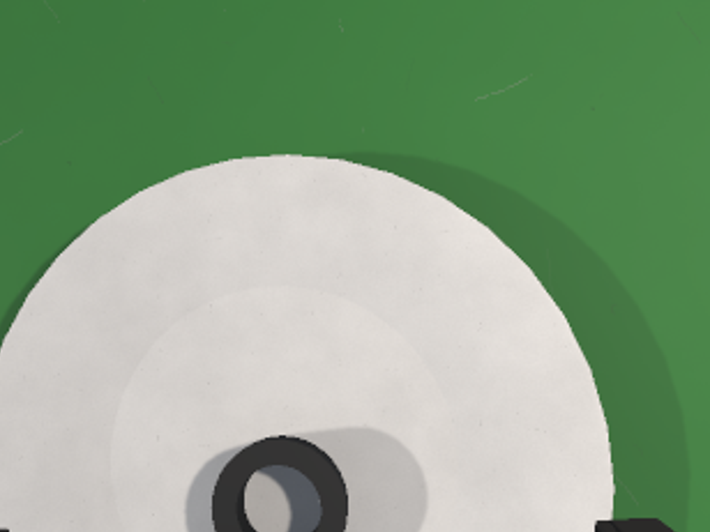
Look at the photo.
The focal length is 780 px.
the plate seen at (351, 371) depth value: 317 mm
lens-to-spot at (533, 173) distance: 332 mm
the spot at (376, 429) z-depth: 314 mm
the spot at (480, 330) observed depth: 311 mm
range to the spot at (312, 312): 320 mm
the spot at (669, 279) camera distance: 325 mm
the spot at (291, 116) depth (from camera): 336 mm
